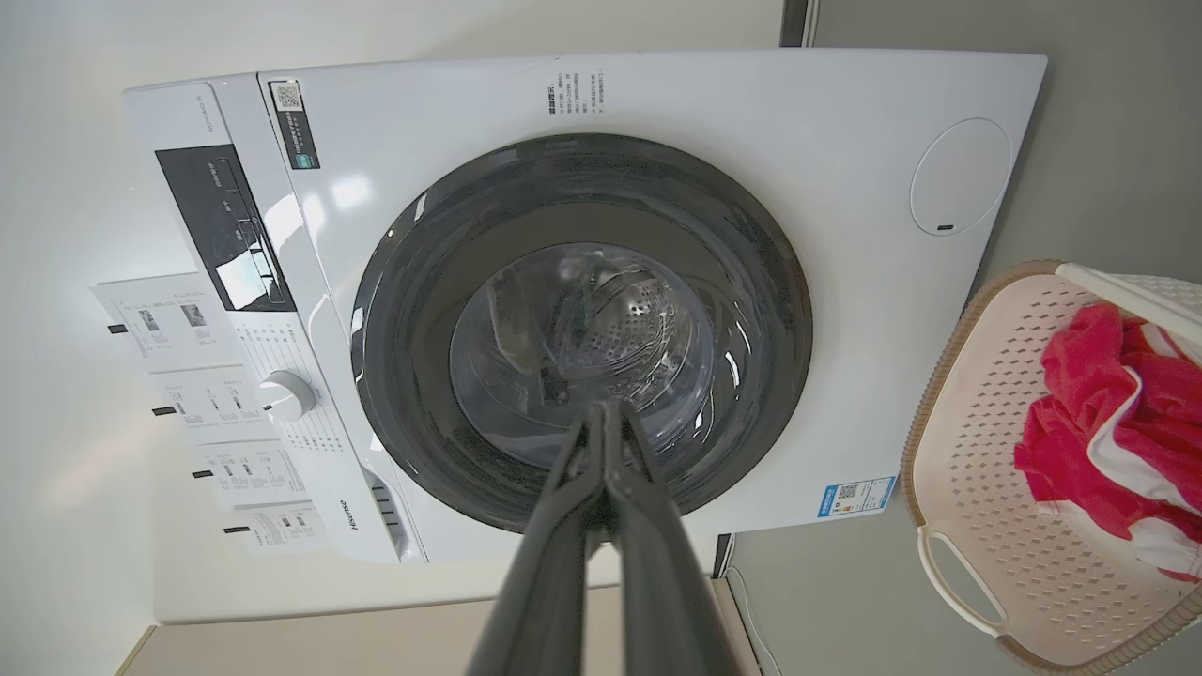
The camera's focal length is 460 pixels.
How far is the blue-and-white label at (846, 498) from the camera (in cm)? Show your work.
Actual size: about 10.4 cm
Endpoints: (821, 502), (890, 492)
Apparent size = sqrt((890 - 821)^2 + (502 - 492)^2) = 70 px
Distance from the camera = focal length * actual size / apparent size = 460 * 10.4 / 70 = 68.3 cm
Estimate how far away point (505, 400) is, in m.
0.56
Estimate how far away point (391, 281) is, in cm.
43.4
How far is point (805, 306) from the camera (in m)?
0.47
